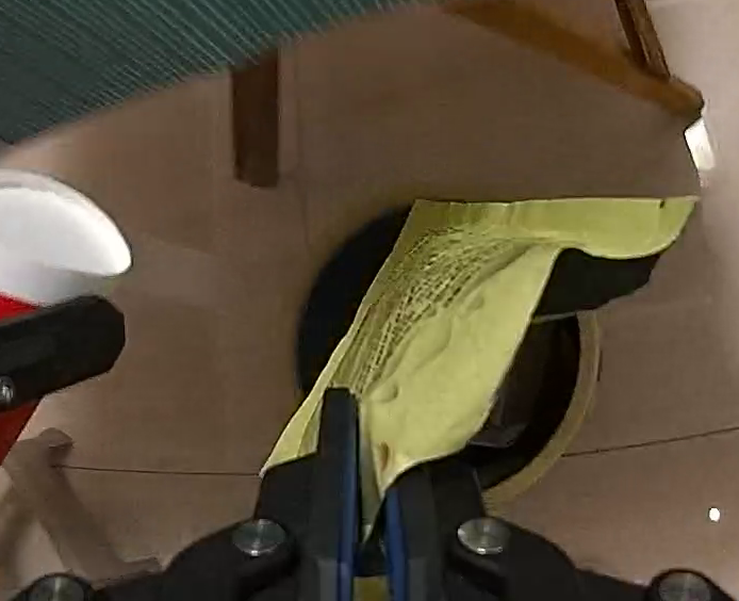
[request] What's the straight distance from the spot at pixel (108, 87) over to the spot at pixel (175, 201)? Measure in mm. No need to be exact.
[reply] 688 millimetres.
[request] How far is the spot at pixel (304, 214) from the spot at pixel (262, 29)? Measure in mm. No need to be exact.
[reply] 606 millimetres.
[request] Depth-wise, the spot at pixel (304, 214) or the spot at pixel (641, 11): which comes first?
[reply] The spot at pixel (641, 11).
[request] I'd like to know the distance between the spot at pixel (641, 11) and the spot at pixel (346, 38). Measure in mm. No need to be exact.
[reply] 393 millimetres.
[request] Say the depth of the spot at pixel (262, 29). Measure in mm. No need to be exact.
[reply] 180 millimetres.
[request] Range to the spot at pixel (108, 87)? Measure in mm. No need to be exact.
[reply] 202 millimetres.
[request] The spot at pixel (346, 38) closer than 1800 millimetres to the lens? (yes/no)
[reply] Yes.
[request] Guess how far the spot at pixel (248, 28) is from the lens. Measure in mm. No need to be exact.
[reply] 179 millimetres.
